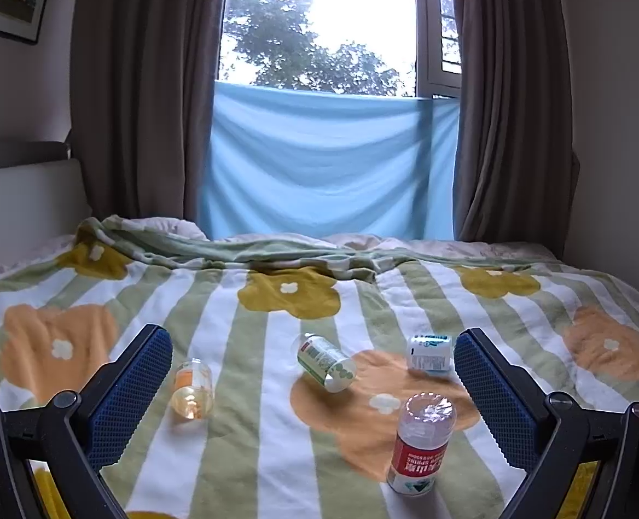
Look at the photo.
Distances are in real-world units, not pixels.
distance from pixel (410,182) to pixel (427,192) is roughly 9.6 cm
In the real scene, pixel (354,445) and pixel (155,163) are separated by 105.5 cm, point to point.
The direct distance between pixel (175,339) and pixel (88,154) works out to 90.9 cm.
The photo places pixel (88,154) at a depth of 100.3 cm.
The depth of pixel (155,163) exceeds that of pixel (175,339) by 45.2 cm.
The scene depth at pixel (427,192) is 140.5 cm.
